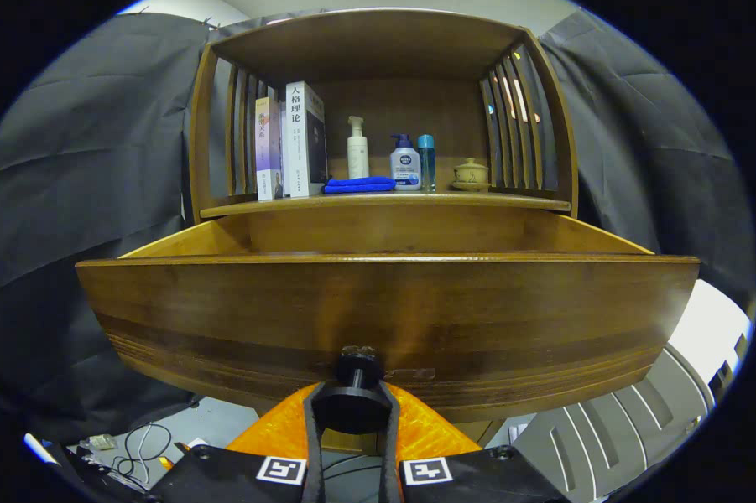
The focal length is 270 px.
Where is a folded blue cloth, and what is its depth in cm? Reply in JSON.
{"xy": [359, 185], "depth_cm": 47.0}
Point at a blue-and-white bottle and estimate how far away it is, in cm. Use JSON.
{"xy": [405, 163], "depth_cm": 49.0}
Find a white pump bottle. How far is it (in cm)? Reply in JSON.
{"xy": [357, 148], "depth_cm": 49.9}
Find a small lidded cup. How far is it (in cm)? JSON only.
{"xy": [471, 173], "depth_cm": 48.4}
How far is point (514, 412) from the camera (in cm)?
15.3
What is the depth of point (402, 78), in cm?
50.3
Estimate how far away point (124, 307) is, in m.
0.153
